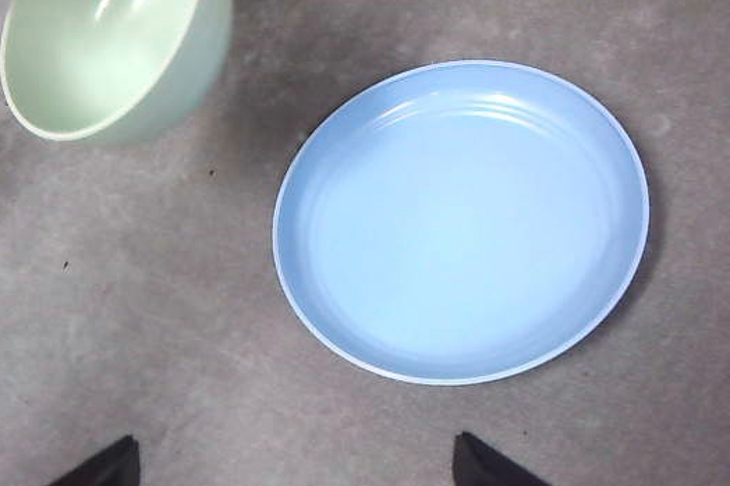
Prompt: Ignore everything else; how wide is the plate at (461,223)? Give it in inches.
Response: 8 inches.

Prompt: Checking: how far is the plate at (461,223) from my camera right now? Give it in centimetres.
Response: 36 centimetres.

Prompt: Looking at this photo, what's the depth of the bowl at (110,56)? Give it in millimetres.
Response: 360 millimetres.

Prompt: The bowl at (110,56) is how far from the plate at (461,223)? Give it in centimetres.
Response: 22 centimetres.

